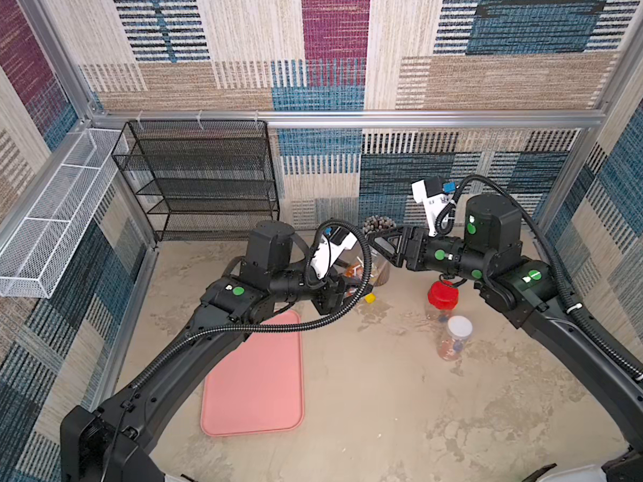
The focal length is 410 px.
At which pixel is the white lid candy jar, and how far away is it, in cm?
(451, 349), 93.8 cm
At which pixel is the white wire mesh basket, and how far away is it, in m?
(32, 266), 0.713 m
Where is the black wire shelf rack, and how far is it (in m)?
(190, 178), 1.115 m
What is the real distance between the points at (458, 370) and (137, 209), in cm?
97.3
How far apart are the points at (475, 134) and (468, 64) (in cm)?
18.7
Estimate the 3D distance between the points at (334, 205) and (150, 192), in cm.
52.4
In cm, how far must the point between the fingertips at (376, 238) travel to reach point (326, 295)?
13.7
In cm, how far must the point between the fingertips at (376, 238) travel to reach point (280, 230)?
18.1
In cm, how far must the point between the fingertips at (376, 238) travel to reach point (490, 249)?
20.6
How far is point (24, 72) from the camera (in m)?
0.768
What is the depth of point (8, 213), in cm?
72.4
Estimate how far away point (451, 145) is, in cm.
106.3
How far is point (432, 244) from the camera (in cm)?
61.2
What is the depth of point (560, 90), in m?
0.941
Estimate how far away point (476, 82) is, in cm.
92.2
